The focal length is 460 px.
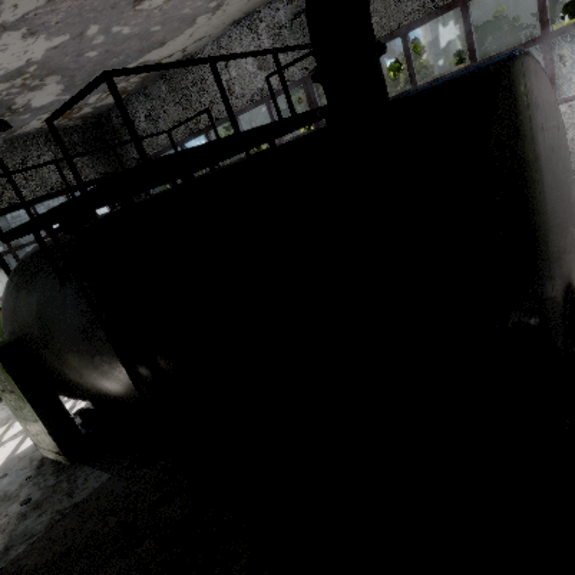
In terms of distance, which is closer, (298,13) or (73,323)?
(73,323)

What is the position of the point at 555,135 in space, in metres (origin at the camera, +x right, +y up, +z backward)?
(2.68, 1.46, -4.82)

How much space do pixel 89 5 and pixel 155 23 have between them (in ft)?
7.55

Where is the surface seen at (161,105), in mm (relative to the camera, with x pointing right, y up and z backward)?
(-4041, 5644, -15661)

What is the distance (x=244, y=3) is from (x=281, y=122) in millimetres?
7561

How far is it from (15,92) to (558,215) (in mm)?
11726

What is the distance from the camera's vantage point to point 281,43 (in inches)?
490

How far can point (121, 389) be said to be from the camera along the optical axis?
685 cm

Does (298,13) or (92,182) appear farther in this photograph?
(298,13)

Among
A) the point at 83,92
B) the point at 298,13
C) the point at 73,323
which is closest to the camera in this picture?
the point at 83,92

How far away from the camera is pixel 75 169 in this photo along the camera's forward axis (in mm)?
4911

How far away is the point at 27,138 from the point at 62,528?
44.9ft

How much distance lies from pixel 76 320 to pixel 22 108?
28.6 feet

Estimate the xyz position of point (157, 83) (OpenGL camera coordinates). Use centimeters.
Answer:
(-408, 617, -1538)

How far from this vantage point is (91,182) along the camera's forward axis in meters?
10.9

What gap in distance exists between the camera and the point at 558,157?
16.0 feet

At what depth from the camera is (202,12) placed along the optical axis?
1109cm

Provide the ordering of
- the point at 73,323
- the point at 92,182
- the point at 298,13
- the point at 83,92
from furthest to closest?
the point at 298,13 > the point at 92,182 > the point at 73,323 > the point at 83,92

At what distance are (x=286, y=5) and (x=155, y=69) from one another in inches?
354

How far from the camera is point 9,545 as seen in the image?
6.35 metres

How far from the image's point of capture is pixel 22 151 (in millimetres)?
15689

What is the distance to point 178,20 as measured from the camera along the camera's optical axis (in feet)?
36.1
